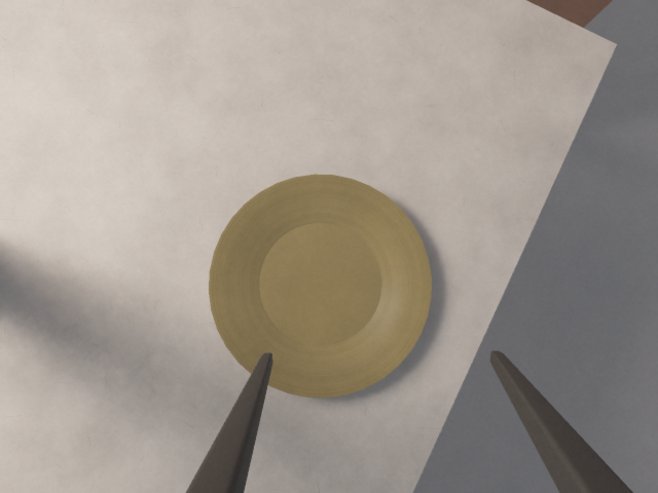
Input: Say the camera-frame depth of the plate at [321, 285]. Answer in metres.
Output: ~0.417 metres
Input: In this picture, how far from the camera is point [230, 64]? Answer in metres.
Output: ~0.435 metres
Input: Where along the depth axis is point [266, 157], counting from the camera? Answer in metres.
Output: ~0.429 metres
